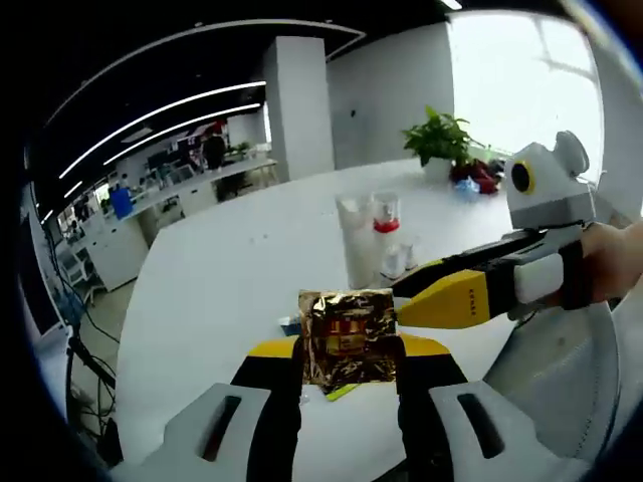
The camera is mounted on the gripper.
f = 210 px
[request] What's the range from the camera to pixel [257, 270], in meters? Just the number.
[reply] 0.45
[request] How far away from the viewer does pixel [236, 162] sit, in meters? Just the number.
[reply] 3.13
[request] Compute the depth of pixel [255, 107] in camera coordinates. Use meters. Just the number.
[reply] 4.06
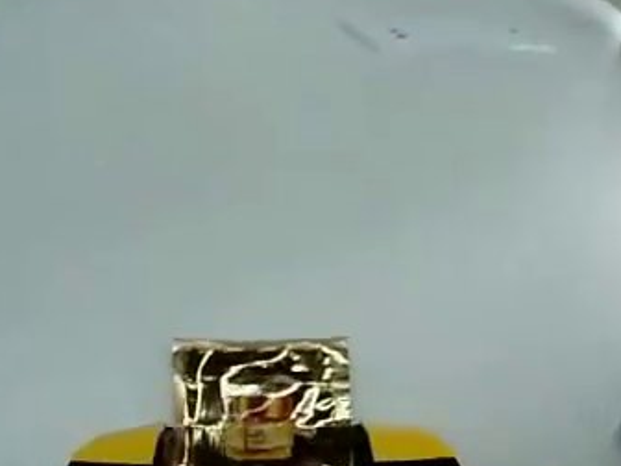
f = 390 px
[request] What's the range from the camera to pixel [305, 239], in meters? Just the number.
[reply] 0.17
[request] How far away from the viewer does pixel [450, 239] sit, in meters? Just the number.
[reply] 0.18
[request] Compute the depth of pixel [93, 139] in camera coordinates. Use meters. Just the number.
[reply] 0.20
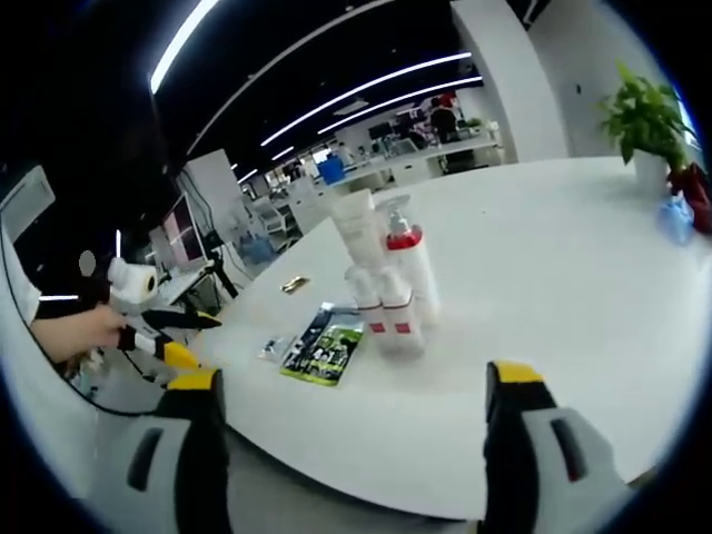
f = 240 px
[request] What's the range from the camera to pixel [447, 116], in meters? Just the number.
[reply] 3.14
[request] How far away from the viewer does pixel [305, 434] sit, in meters? Just the number.
[reply] 0.21
[request] Compute the depth of pixel [312, 225] in camera coordinates. Use meters. Just the number.
[reply] 3.06
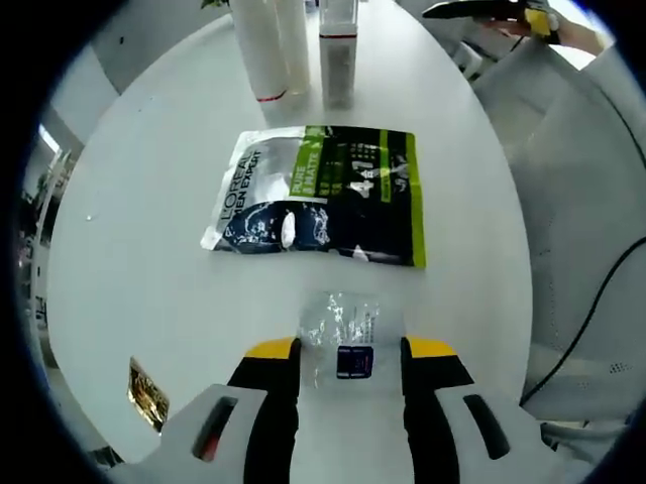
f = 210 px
[request] What's the range from the camera to pixel [287, 112], in meters? Just the number.
[reply] 0.16
[request] How far away from the viewer does pixel [452, 162] sit, in meters? Just the number.
[reply] 0.16
[request] Compute the depth of pixel [347, 103] in camera coordinates. Use meters. Just the number.
[reply] 0.17
